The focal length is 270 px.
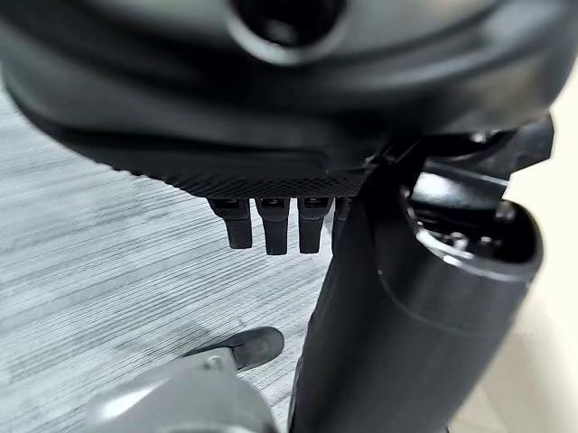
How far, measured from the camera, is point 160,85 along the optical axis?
0.064 meters

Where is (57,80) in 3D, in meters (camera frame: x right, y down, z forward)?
(-0.054, -0.032, 0.060)

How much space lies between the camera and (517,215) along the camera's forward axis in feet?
0.208

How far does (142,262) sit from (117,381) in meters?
0.221

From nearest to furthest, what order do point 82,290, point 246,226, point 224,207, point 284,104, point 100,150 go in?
point 284,104
point 100,150
point 224,207
point 246,226
point 82,290

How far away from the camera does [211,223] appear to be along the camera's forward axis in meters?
0.592

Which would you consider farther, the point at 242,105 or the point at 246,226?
the point at 246,226

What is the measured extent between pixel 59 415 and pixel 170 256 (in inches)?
12.94

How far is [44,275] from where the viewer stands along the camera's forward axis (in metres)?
0.527

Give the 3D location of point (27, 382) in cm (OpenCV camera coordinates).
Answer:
(-49.6, 28.0, 48.3)

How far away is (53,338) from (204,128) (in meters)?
0.665

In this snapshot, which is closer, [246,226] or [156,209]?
[246,226]

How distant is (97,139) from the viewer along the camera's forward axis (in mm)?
73

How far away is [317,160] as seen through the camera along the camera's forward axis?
6.8 centimetres

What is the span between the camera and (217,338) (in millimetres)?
558

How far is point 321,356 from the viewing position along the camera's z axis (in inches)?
2.95

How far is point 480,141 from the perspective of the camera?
0.189 ft

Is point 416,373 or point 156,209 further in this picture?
point 156,209

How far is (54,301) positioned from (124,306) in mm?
125

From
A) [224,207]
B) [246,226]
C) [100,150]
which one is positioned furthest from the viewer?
[246,226]

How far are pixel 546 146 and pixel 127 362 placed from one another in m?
0.657

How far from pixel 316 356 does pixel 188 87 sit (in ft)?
0.252

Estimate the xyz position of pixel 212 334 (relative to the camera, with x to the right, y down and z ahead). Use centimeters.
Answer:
(-18.2, 21.9, 55.9)
